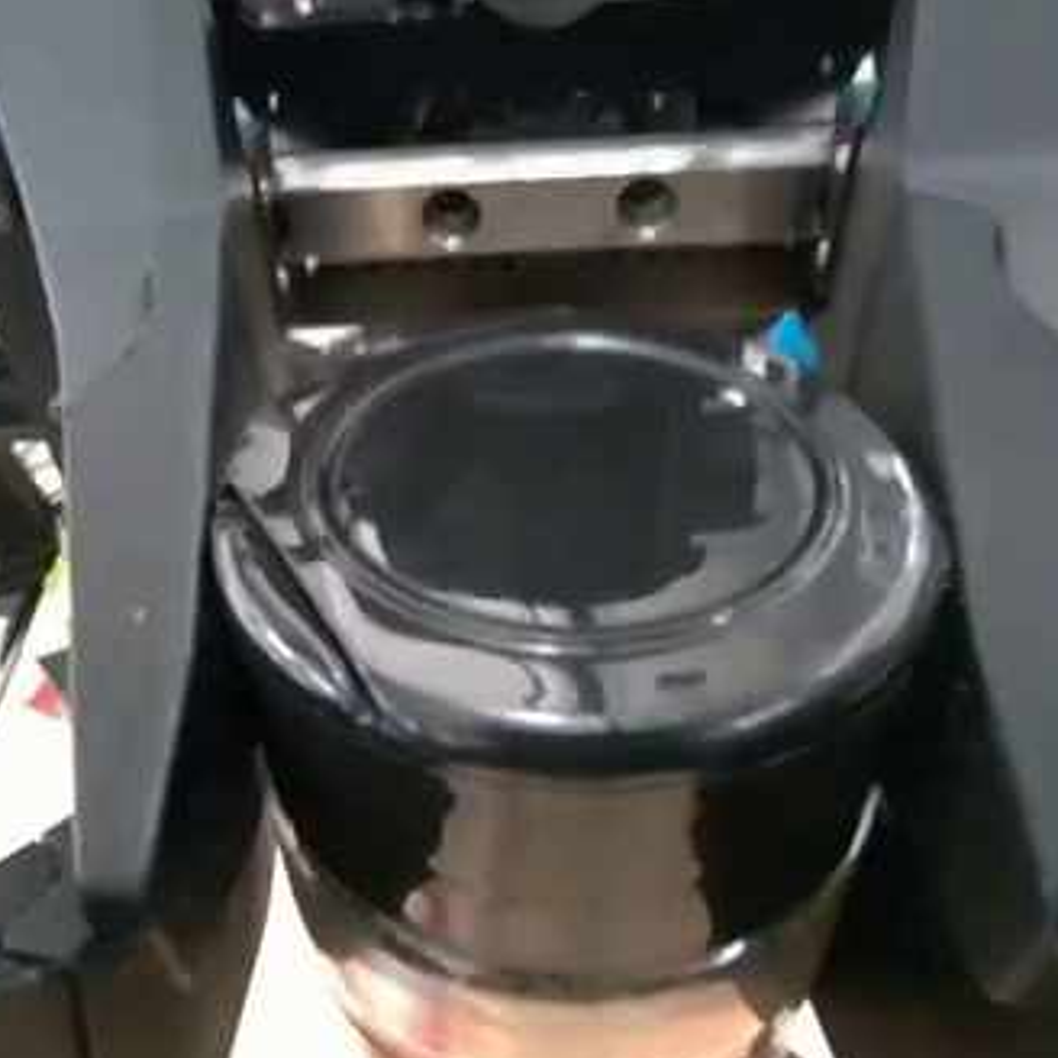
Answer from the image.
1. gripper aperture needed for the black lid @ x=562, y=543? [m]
about 0.043 metres
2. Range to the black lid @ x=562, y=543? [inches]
about 2.5 inches
